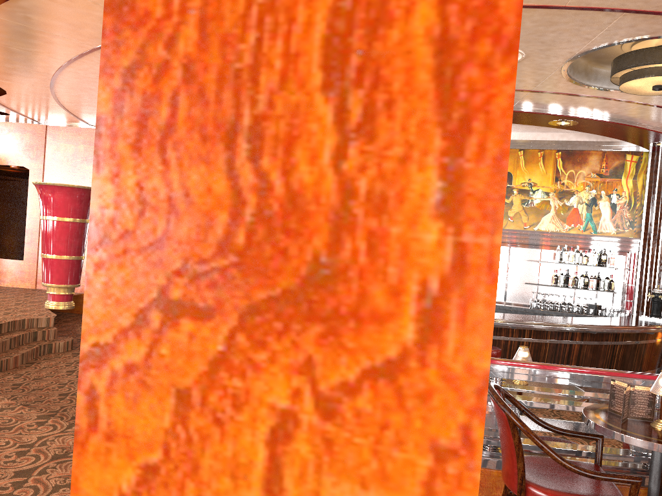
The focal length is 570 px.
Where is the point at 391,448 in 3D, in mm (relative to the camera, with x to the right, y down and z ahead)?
(46, 147, 439)

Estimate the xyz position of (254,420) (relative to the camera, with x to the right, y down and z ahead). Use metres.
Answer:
(-0.06, 0.13, 0.46)

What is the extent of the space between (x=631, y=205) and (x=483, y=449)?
23.6ft

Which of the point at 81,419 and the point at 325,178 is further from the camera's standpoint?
the point at 81,419

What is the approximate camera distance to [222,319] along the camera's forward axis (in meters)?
0.47

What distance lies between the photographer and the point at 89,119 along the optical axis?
10.2m

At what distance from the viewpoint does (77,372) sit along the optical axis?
269 inches

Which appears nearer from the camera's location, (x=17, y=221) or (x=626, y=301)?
(x=626, y=301)

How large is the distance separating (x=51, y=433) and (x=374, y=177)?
4035mm

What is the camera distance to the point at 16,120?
430 inches

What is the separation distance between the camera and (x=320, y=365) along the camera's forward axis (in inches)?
17.7

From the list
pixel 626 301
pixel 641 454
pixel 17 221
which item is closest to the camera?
pixel 641 454

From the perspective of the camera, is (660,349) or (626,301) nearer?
(660,349)

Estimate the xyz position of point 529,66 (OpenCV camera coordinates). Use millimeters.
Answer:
(1868, -1791, 5404)

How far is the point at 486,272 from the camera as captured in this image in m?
0.42

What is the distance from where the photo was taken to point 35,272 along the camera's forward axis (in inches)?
435

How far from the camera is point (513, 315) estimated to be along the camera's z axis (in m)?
7.28

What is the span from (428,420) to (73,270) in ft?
11.3

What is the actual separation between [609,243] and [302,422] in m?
9.52

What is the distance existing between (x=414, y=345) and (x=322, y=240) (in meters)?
0.11

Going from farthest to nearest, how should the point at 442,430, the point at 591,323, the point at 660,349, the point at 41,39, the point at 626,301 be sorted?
the point at 626,301, the point at 660,349, the point at 591,323, the point at 41,39, the point at 442,430

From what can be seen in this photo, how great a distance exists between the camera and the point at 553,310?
360 inches

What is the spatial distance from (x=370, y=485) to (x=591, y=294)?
31.9 feet
